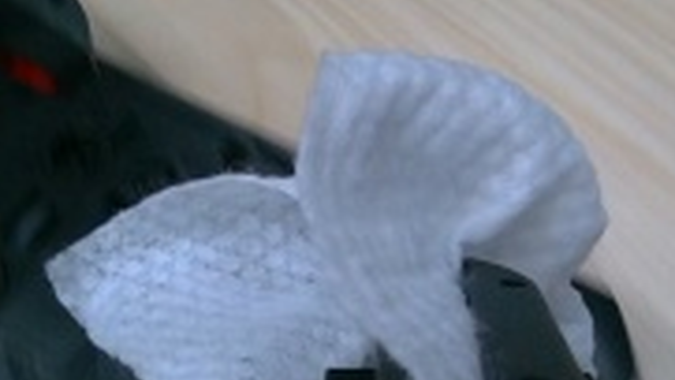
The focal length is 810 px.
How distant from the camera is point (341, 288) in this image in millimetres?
91

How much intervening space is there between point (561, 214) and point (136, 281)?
5.3cm

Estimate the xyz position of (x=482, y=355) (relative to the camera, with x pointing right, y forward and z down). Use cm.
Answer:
(1.5, 8.0, 1.7)

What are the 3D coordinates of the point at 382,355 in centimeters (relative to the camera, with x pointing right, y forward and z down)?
(0.5, 8.3, 1.7)

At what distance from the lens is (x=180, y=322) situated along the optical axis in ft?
0.319

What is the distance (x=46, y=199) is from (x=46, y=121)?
1.7 cm

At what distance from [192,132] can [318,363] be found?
2.56 inches

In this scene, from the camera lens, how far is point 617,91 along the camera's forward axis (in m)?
0.179

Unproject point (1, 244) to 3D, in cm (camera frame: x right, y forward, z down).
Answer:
(-5.4, 13.2, 0.9)

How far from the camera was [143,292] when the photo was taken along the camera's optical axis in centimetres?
10.0

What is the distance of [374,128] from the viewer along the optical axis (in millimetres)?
93

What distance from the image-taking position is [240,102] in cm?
19.4

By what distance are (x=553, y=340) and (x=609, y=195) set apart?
0.298ft

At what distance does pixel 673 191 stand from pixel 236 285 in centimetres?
10.1

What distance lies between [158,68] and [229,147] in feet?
0.238

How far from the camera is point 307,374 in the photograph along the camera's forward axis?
9.1 cm

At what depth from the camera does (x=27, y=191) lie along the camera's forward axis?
13.8cm

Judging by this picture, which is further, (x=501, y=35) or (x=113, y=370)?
(x=501, y=35)

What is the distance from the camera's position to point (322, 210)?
93 mm
